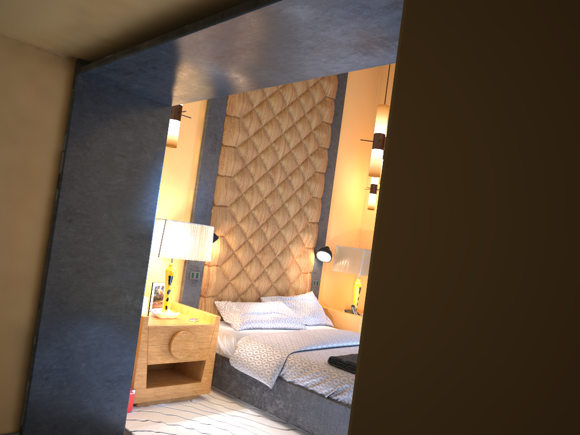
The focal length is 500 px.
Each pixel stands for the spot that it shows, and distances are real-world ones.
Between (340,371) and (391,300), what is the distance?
3.17 m

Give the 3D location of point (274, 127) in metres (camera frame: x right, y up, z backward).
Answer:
(-0.16, 1.05, -5.24)

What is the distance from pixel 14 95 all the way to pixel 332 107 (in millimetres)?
3885

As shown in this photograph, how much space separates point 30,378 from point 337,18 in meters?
2.33

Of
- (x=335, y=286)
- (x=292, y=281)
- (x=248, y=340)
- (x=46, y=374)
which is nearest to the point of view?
(x=46, y=374)

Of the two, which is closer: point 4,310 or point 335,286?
point 4,310

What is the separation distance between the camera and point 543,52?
43 cm

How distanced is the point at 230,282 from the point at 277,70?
312cm

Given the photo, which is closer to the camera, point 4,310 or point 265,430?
point 4,310

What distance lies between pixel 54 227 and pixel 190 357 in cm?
174

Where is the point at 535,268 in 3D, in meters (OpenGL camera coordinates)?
(0.20, -0.03, -0.41)

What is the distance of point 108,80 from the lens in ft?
8.91

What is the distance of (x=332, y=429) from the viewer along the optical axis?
3.42 meters

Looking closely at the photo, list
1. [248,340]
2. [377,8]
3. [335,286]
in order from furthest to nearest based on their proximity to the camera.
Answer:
[335,286]
[248,340]
[377,8]

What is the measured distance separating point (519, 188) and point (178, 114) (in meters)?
3.57

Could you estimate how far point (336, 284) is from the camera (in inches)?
247

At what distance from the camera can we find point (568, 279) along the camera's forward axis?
397mm

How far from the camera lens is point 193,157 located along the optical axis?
15.4 ft

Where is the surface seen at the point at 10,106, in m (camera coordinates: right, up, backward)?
(-1.40, 0.61, -2.51)

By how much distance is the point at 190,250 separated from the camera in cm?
405

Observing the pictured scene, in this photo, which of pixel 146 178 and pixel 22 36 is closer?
pixel 22 36

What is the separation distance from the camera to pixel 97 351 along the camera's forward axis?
2873 millimetres

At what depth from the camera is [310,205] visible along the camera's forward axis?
5713 mm
